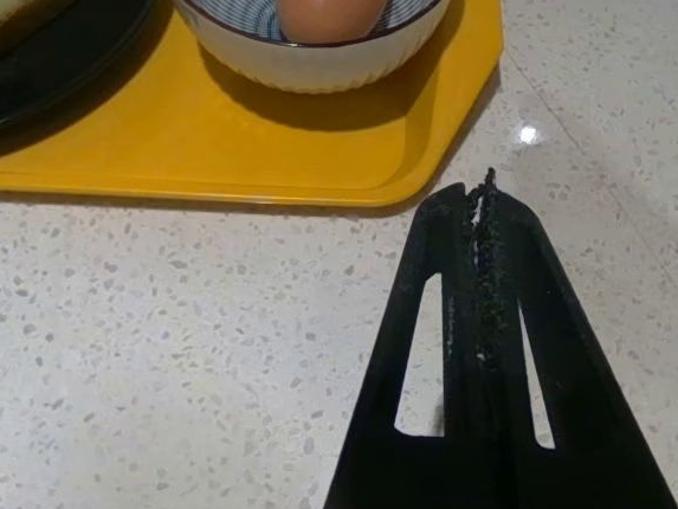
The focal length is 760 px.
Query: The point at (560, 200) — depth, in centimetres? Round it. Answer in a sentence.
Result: The depth of the point at (560, 200) is 30 centimetres.
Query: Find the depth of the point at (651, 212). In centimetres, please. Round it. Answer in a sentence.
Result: From the viewpoint of this photo, the point at (651, 212) is 30 centimetres away.
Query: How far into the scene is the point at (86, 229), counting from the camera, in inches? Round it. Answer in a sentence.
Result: The estimated depth of the point at (86, 229) from the camera is 12 inches.
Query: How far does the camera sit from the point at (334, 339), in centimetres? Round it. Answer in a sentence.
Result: The point at (334, 339) sits 27 centimetres from the camera.
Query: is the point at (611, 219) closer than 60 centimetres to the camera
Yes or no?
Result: Yes.
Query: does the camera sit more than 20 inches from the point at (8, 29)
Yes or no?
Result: No.
